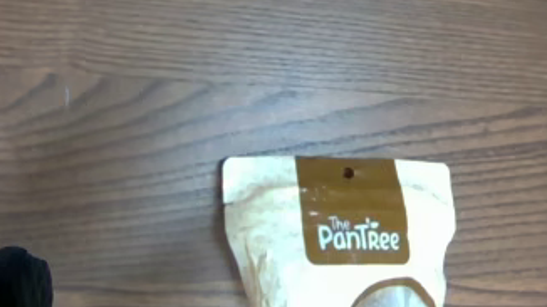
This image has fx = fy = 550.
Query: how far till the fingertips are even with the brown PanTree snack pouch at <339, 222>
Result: 7.0in
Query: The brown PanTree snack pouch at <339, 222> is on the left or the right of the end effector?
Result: right
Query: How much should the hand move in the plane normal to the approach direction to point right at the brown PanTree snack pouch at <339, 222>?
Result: 0.8in to the right, 5.4in down
